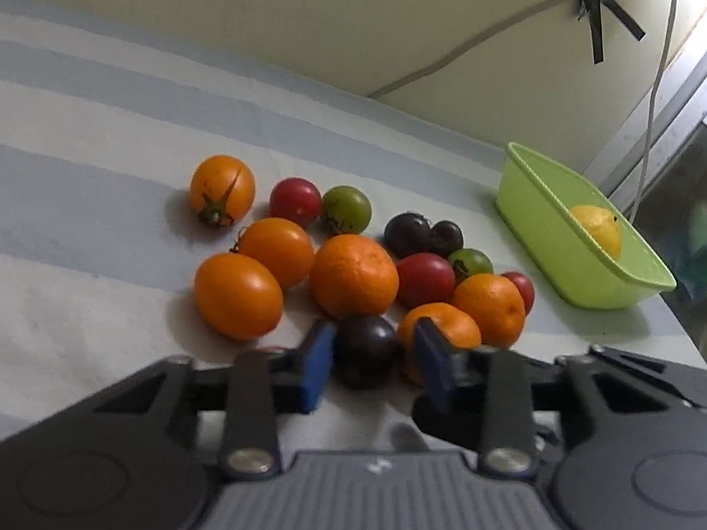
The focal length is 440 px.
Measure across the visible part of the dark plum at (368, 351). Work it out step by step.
True size ≈ 2.9 cm
Opposite edges: (368, 315), (368, 389)
Size in pixels = 389 − 315 = 74 px
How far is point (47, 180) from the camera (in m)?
0.150
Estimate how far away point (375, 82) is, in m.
0.471
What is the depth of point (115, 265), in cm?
14.4
